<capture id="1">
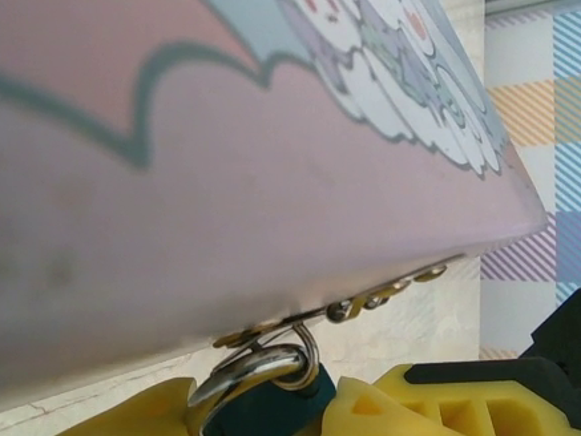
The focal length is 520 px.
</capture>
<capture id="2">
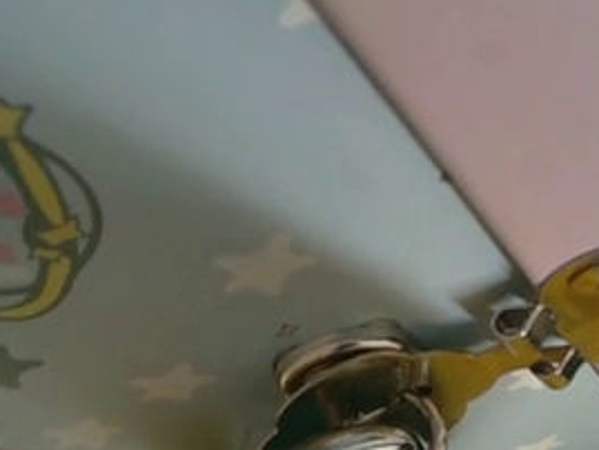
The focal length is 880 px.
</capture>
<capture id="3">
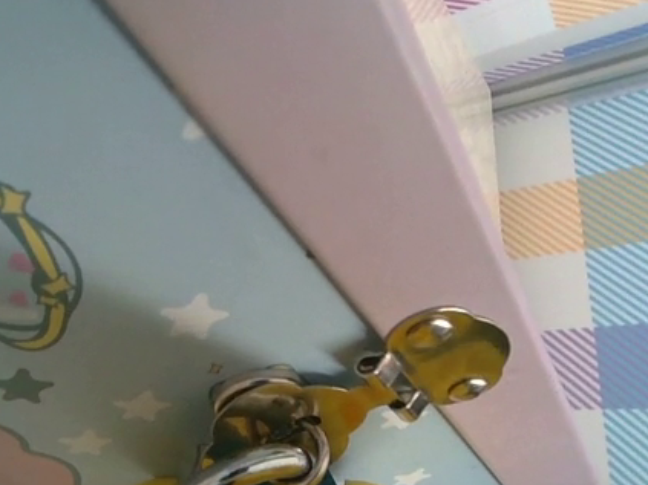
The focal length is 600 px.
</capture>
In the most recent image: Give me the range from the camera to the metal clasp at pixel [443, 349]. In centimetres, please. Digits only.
8.0

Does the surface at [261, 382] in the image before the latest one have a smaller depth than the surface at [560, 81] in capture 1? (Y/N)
Y

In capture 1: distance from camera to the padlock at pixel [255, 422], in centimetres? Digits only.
7.7

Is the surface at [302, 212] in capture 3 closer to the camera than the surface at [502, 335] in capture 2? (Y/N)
Y

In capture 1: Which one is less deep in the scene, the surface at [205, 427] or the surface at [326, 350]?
surface at [205, 427]

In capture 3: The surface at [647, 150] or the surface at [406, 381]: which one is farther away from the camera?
surface at [647, 150]

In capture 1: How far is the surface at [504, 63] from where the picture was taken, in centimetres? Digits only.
73.8

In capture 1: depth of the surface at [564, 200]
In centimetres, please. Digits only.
67.2

